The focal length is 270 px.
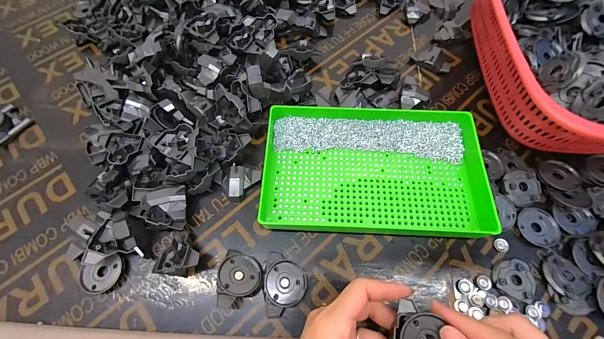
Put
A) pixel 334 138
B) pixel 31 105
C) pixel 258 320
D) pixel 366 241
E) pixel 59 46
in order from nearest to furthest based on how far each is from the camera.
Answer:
pixel 258 320, pixel 366 241, pixel 334 138, pixel 31 105, pixel 59 46

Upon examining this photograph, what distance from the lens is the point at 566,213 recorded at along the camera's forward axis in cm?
30.7

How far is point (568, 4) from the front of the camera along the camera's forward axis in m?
0.331

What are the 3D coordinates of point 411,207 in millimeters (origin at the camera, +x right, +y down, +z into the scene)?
(124, 43, 307)

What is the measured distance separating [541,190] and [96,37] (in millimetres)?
639

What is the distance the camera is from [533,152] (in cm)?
34.7

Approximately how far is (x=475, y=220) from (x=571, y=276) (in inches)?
4.03

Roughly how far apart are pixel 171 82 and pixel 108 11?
0.222 metres

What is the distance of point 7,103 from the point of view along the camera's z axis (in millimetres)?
378

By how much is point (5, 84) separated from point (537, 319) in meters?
0.736

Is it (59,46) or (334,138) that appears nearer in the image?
(334,138)

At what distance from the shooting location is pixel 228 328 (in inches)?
10.64

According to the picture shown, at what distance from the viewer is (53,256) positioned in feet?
0.980

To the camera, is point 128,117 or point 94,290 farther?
point 128,117

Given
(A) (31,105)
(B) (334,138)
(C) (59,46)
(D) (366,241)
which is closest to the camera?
(D) (366,241)

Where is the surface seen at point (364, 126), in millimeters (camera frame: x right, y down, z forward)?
(79, -54, 340)

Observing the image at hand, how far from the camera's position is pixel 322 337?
201mm

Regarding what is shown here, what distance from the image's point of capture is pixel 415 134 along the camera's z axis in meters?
0.335

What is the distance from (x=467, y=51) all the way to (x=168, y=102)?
44.5 cm

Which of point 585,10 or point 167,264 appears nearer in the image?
point 167,264

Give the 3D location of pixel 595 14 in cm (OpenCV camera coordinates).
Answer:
(35.8, -18.9, 32.9)

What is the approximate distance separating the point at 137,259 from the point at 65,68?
1.075 feet

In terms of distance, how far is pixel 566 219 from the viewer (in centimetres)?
30.8
